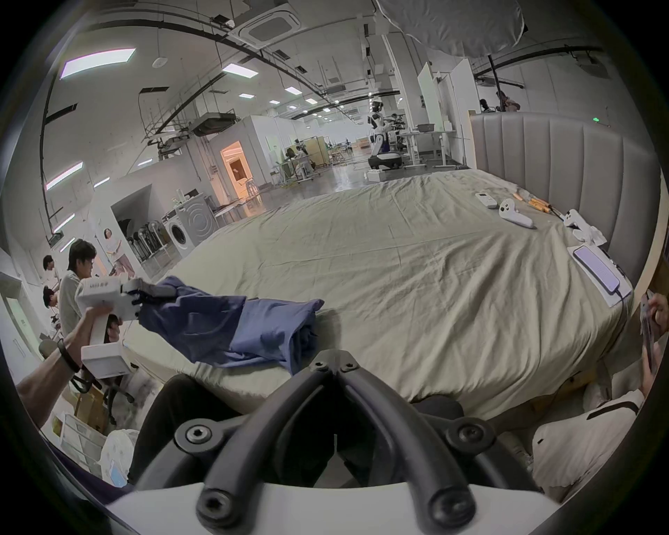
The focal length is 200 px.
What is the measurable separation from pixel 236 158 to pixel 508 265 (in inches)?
334.77

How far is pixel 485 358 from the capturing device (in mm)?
205

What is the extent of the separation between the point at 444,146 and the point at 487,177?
3.56m

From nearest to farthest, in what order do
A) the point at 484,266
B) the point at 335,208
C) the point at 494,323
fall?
the point at 494,323 < the point at 484,266 < the point at 335,208

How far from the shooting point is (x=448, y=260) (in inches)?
15.37

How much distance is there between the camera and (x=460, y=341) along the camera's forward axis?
0.24m

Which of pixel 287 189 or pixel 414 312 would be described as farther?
pixel 287 189

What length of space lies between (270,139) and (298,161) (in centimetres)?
186.5

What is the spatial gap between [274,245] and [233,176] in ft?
25.66

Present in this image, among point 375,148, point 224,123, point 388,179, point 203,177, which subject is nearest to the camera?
point 388,179

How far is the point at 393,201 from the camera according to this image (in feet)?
2.48

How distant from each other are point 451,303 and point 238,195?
815.7cm

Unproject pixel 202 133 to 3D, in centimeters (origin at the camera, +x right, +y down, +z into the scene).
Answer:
(-471.2, -477.0, 490.6)

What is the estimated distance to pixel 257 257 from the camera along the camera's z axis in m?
0.67

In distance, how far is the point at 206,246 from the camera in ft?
3.53

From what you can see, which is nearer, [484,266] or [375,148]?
[484,266]

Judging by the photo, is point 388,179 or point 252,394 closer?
point 252,394

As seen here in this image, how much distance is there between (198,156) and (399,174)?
7356 millimetres

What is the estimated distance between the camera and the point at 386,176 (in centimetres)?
324.5

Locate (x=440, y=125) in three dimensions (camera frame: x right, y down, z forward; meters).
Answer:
(1.980, -2.662, 2.738)

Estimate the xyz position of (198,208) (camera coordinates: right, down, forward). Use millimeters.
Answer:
(-1996, -864, 2378)

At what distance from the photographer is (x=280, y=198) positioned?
176.60 inches

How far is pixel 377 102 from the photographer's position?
10.597 feet
